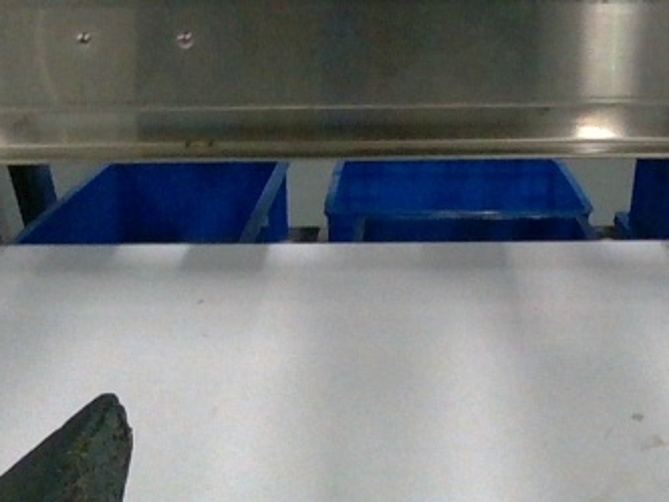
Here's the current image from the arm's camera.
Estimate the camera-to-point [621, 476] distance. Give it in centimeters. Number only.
37.2

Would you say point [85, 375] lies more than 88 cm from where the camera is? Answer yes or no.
no

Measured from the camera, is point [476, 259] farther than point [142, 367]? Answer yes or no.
yes

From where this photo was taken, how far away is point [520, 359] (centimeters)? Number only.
45.0

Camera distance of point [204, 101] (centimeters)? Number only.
47.7

